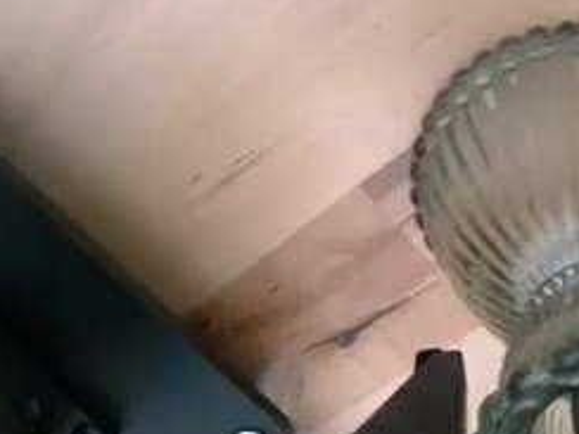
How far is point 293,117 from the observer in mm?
171

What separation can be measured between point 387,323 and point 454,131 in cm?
6.1

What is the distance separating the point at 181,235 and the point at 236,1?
2.26 inches

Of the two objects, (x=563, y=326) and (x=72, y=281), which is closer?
(x=563, y=326)

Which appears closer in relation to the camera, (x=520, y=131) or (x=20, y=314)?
(x=520, y=131)

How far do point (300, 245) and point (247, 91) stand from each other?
0.038 metres

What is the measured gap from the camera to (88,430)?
18.7 cm

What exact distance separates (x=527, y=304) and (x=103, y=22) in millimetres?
109

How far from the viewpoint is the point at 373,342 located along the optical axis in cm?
19.1

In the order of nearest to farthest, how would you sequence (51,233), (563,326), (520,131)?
1. (563,326)
2. (520,131)
3. (51,233)

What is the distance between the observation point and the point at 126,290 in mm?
176

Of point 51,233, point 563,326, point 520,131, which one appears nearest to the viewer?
point 563,326

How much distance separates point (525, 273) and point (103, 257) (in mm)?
95

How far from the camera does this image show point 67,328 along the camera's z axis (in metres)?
0.181

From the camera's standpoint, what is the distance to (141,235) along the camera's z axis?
0.635 ft

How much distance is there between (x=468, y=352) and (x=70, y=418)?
3.68 inches

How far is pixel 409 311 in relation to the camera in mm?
185

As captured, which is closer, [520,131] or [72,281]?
[520,131]

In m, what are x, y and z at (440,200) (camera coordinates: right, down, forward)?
(0.028, -0.003, 0.142)

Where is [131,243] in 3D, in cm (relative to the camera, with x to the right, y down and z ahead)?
(-3.6, 0.7, 19.5)

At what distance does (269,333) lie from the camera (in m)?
0.197

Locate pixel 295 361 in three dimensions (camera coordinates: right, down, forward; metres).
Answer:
(0.002, 0.037, 0.199)

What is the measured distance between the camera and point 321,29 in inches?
6.34
